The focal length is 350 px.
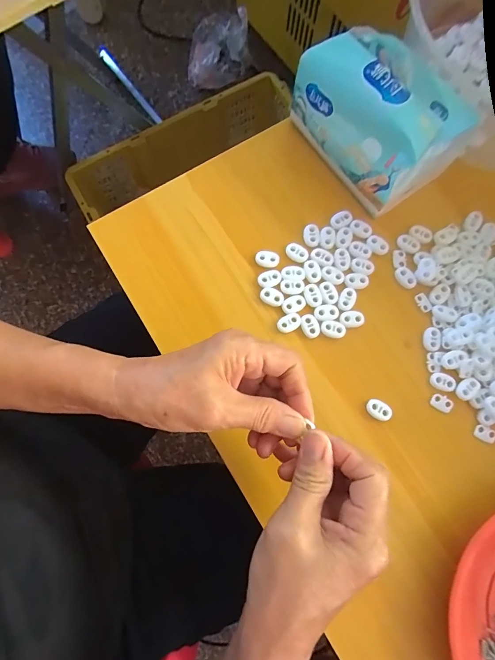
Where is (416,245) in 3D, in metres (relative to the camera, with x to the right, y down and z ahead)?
(0.164, -0.082, 0.341)

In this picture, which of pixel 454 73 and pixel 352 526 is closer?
pixel 352 526

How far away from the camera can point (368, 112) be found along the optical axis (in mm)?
293

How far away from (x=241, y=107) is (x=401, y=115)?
560 millimetres

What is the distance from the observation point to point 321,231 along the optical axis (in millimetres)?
343

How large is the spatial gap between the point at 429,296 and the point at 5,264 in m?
1.014

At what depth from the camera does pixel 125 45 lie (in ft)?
3.523

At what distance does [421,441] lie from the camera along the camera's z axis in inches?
12.27

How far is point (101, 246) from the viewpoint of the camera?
0.346m

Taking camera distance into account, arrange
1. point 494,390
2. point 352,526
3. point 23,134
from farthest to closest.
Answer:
point 23,134 > point 494,390 > point 352,526

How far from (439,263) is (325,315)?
119mm

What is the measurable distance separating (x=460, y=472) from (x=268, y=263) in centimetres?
25.3

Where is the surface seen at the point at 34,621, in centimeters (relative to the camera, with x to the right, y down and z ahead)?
(-13.4, 18.4, 22.2)

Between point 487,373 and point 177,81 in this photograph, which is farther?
point 177,81

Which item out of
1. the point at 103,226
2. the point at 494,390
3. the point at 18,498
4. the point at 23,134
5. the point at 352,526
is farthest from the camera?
the point at 23,134

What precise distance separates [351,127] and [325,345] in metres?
0.194

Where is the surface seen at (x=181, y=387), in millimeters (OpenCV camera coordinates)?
(-40, 35, 217)

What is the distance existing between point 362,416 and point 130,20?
1.346 m

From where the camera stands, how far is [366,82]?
0.943ft

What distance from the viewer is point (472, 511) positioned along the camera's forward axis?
301 millimetres

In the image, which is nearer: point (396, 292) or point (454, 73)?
point (396, 292)

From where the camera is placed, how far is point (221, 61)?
3.234 feet

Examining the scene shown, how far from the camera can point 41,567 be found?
0.252 meters
